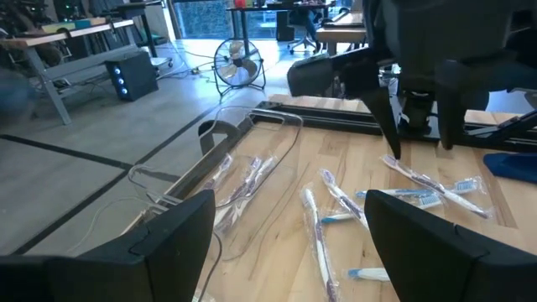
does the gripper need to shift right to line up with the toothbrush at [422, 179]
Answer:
yep
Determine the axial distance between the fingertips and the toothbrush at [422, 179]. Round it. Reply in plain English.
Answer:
About 13 inches along the axis.
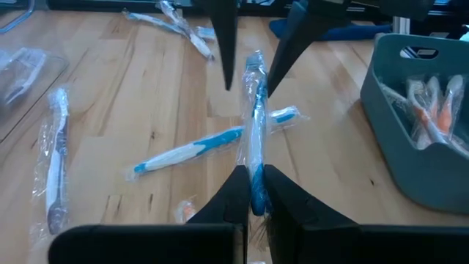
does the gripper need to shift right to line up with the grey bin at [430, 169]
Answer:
yep
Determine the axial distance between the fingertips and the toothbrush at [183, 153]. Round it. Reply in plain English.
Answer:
About 5 inches along the axis.
